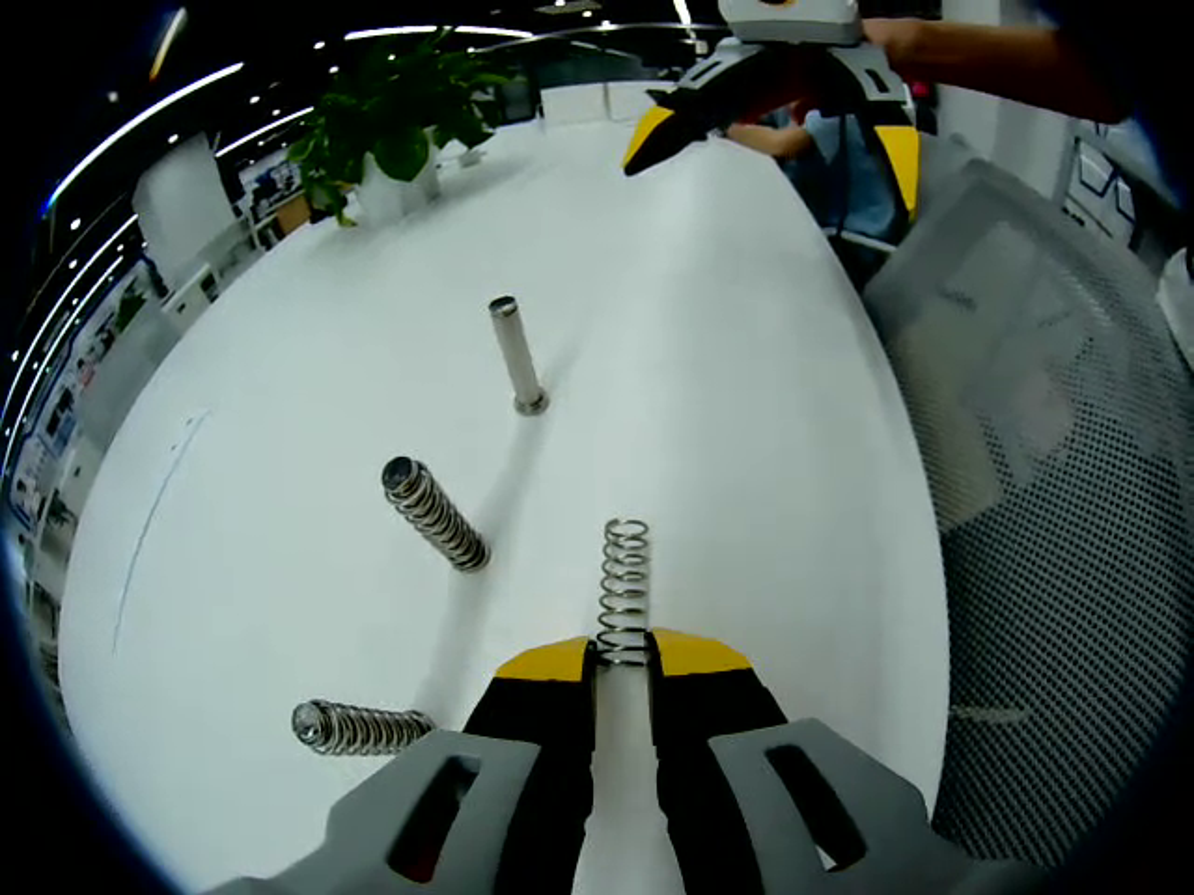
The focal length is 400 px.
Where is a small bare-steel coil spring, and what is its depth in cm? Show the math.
Location: (624, 567)
Opposite edges: (600, 590), (649, 593)
Apparent size = √((649 − 600)² + (593 − 590)²) = 49 px
Real size ≈ 1.7 cm
Distance = focal length × real size ÷ apparent size = 400 × 1.7 ÷ 49 = 13.9 cm
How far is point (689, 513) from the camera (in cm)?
15.2
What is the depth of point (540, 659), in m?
0.09
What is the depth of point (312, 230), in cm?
60.5
